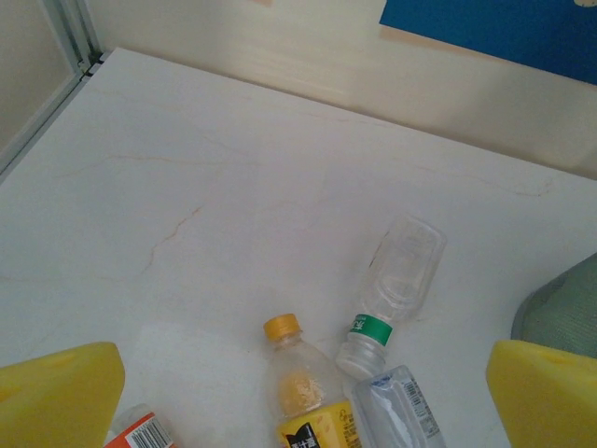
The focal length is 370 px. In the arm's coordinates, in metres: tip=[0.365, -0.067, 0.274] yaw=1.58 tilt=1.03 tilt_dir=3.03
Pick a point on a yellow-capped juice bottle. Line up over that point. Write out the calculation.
Yellow-capped juice bottle: pixel (310, 406)
Where the gripper would land: (248, 428)
Gap right in the picture ≈ 0.043 m
Gap up in the picture ≈ 0.012 m
Picture right, in the arm's axes = (cos(yaw), sin(yaw)) = (cos(1.58), sin(1.58)) = (-0.009, 1.000)
Picture up, in the arm's axes = (-sin(yaw), cos(yaw)) = (-1.000, -0.009)
Move = gap right × picture right + gap up × picture up = 0.043 × (-0.009, 1.000) + 0.012 × (-1.000, -0.009) = (-0.012, 0.043) m
Goal = tip + move = (0.365, -0.067) + (-0.012, 0.043) = (0.353, -0.024) m
Length of the move = √((-0.012)² + 0.043²) = 0.045 m
Lined up before moving (within 0.02 m)? 0.045 ≥ 0.02, so no
